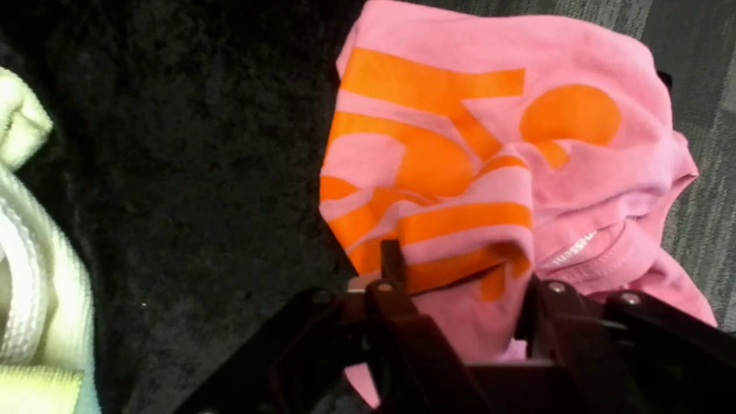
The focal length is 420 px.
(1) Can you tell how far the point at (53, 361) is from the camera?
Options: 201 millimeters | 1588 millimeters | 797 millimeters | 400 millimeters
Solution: 201 millimeters
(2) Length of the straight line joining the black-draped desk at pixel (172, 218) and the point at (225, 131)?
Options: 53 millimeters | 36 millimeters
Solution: 53 millimeters
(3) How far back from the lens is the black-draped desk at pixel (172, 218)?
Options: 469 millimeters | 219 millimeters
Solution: 219 millimeters
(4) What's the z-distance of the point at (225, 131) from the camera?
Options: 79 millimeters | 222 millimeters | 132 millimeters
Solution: 222 millimeters
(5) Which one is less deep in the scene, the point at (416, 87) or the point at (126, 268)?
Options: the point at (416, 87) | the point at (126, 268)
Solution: the point at (416, 87)
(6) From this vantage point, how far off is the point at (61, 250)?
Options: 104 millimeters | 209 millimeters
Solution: 209 millimeters
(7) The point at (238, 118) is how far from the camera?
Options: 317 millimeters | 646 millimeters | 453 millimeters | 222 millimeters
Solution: 222 millimeters
